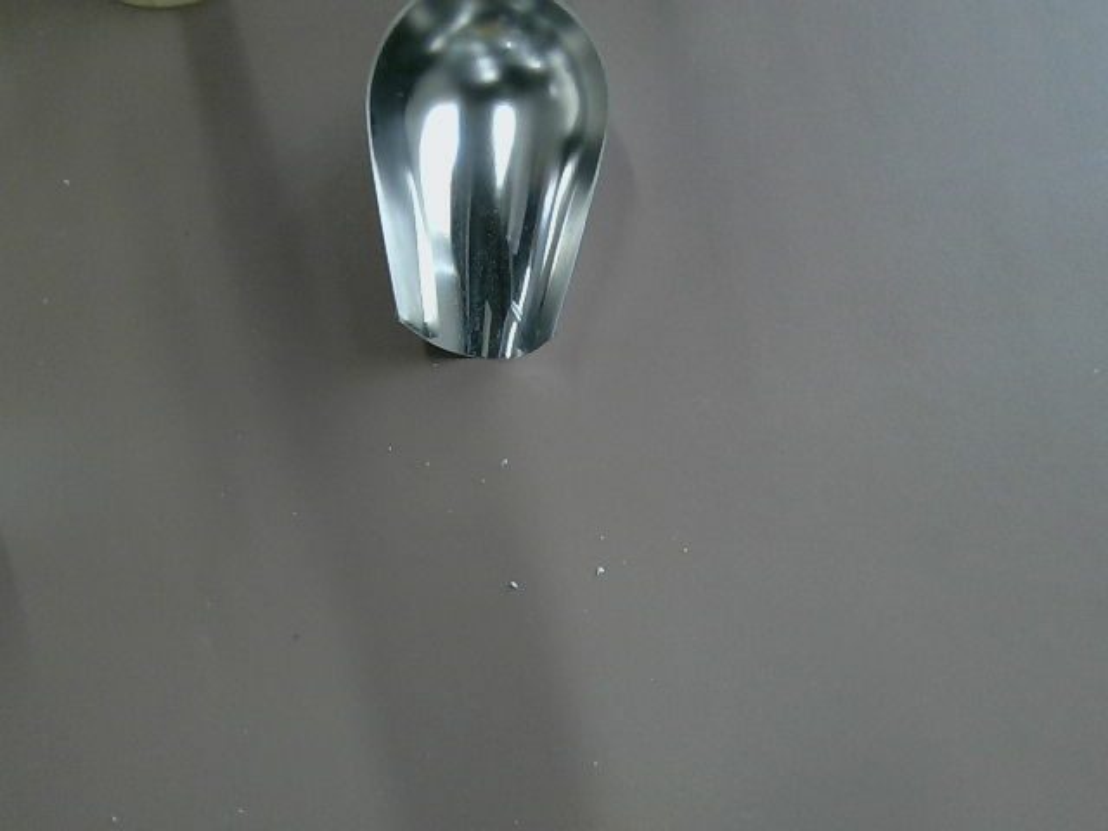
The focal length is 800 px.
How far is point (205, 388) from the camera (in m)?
0.372
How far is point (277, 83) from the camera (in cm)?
36.2
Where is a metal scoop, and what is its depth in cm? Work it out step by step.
Pixel: (487, 172)
Opposite edges: (374, 180), (596, 180)
Size in pixels = 596 - 374 = 222 px
True size ≈ 8.9 cm
Distance = focal length × true size / size in pixels = 800 × 8.9 / 222 = 32.1 cm
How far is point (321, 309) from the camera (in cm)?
36.4
